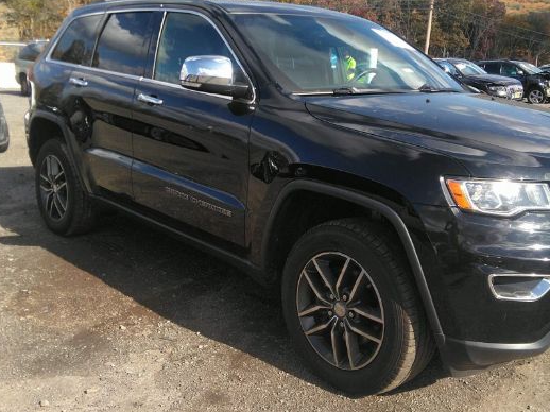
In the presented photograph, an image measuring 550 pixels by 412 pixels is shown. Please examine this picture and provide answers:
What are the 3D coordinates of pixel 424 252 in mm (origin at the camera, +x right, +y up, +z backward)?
(613, -189, -2474)

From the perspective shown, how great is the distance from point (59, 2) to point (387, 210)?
56334mm

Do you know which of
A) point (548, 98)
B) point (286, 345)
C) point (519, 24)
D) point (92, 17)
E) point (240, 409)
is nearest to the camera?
point (240, 409)

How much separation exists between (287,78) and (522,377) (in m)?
2.02

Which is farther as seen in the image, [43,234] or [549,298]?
[43,234]

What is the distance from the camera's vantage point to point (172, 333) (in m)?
3.63

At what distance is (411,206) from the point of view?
2487 mm

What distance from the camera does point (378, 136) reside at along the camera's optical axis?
268 cm

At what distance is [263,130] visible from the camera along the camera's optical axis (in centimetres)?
311

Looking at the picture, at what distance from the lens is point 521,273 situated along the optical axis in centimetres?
237

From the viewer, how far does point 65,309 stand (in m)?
3.92

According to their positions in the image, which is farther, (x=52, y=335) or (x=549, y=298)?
(x=52, y=335)

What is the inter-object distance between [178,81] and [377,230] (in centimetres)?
172

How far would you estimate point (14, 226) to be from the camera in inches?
218

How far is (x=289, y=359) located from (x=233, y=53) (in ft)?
5.67

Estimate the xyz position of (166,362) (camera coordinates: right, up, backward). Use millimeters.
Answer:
(-579, -835, -3315)

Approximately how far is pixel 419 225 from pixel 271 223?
2.87ft

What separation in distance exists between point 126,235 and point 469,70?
56.8 ft

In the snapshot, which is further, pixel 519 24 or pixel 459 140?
pixel 519 24

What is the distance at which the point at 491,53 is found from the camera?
60.7 meters

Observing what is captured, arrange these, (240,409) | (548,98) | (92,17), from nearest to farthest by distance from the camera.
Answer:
(240,409) → (92,17) → (548,98)

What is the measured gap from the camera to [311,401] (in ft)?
9.69

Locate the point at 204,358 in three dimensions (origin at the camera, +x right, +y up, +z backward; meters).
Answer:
(-0.38, -0.83, -3.36)
